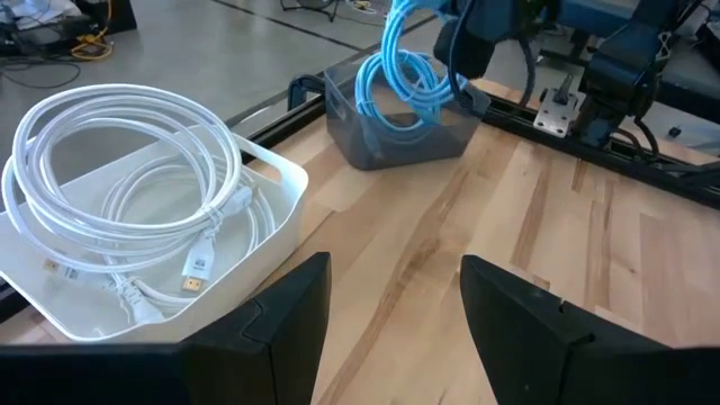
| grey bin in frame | YES |
